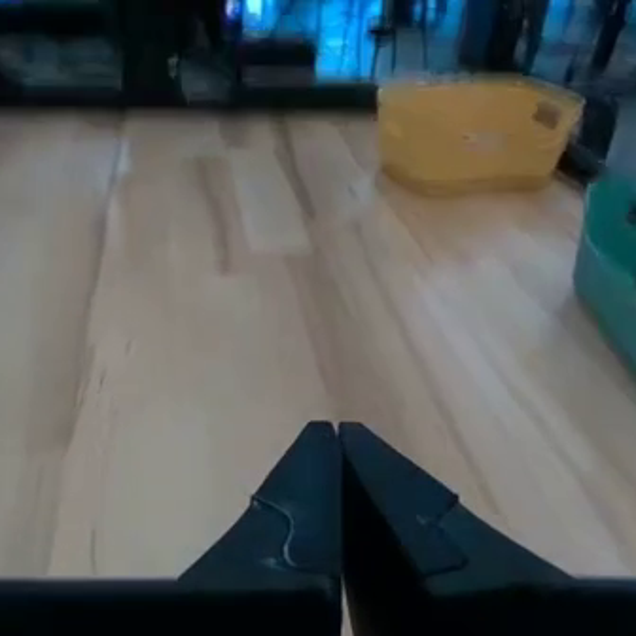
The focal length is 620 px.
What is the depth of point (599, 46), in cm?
416.6
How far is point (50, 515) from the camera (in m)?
0.221
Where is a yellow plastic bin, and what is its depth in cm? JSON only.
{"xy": [485, 152], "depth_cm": 48.4}
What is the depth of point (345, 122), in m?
0.642
